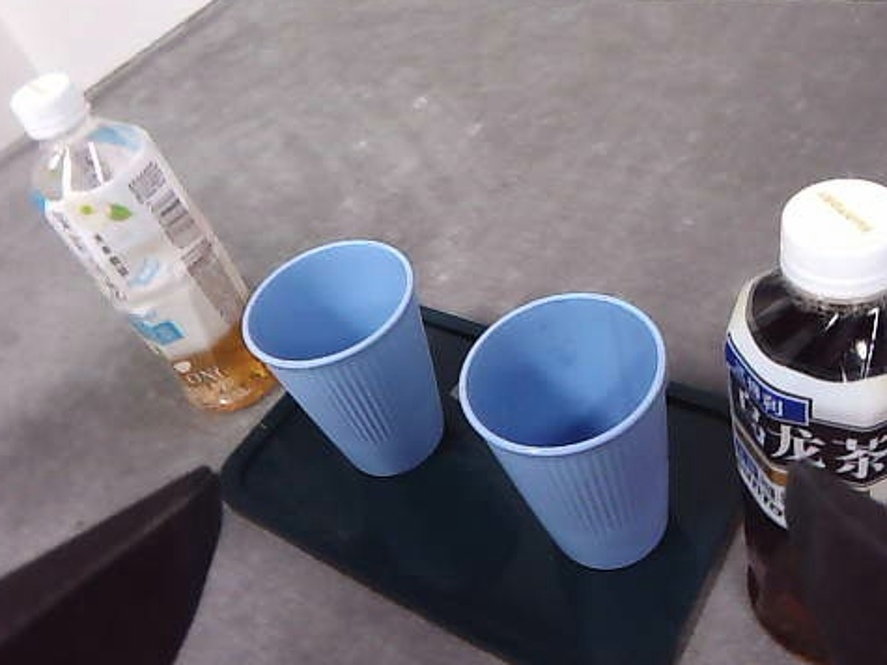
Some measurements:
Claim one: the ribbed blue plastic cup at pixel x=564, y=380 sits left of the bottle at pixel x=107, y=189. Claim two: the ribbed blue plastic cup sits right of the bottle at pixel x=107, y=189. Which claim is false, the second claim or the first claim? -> the first claim
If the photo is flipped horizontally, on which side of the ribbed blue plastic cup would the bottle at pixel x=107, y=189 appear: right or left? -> right
